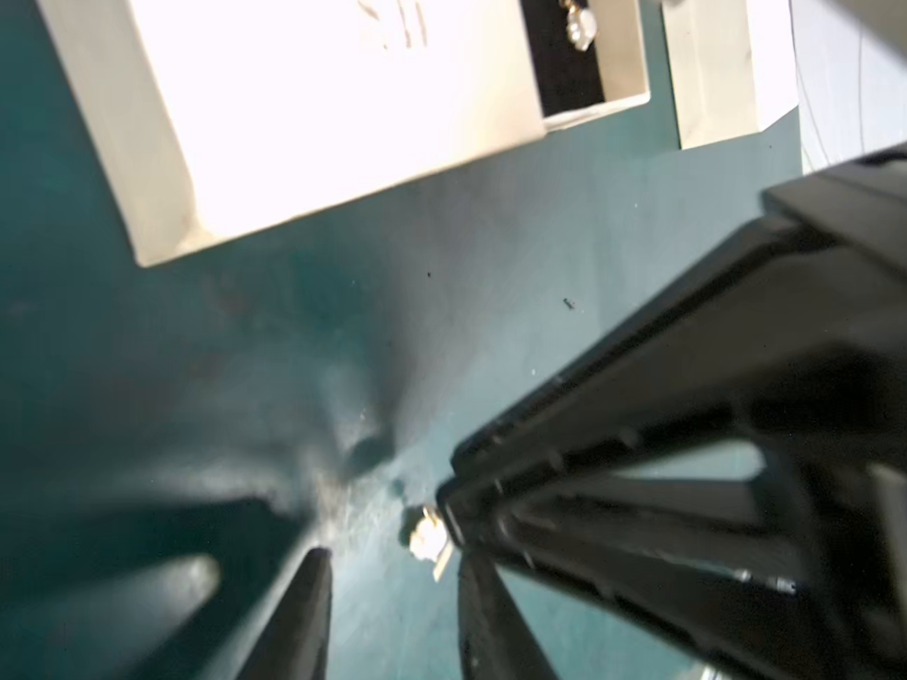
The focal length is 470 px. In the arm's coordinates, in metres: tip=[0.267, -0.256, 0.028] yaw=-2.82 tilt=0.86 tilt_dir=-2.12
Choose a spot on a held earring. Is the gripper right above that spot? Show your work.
Held earring: pixel (427, 539)
Spot straight below the gripper: (349, 553)
Error right in the image ≈ 0.022 m
Error up in the image ≈ -0.002 m
Image right, in the arm's axes = (cos(yaw), sin(yaw)) = (cos(-2.82), sin(-2.82)) = (-0.949, -0.316)
Image up, in the arm's axes = (-sin(yaw), cos(yaw)) = (0.316, -0.949)
Move = error right * image right + error up * image up = 0.022 * (-0.949, -0.316) + (-0.002) * (0.316, -0.949) = (-0.022, -0.005) m
New position = tip + move = (0.267, -0.256) + (-0.022, -0.005) = (0.245, -0.261) m
Length of the move = sqrt((-0.022)^2 + (-0.005)^2) = 0.023 m
Lined up (within 0.02 m)? 0.023 >= 0.02, so no
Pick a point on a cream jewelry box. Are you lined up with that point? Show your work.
Cream jewelry box: pixel (313, 50)
Spot straight below the gripper: (349, 553)
Error right in the image ≈ -0.032 m
Error up in the image ≈ 0.082 m
Image right, in the arm's axes = (cos(yaw), sin(yaw)) = (cos(-2.82), sin(-2.82)) = (-0.949, -0.316)
Image up, in the arm's axes = (-sin(yaw), cos(yaw)) = (0.316, -0.949)
Move = error right * image right + error up * image up = -0.032 * (-0.949, -0.316) + 0.082 * (0.316, -0.949) = (0.056, -0.068) m
New position = tip + move = (0.267, -0.256) + (0.056, -0.068) = (0.323, -0.324) m
Length of the move = sqrt(0.056^2 + (-0.068)^2) = 0.088 m
Lined up (within 0.02 m)? 0.088 >= 0.02, so no
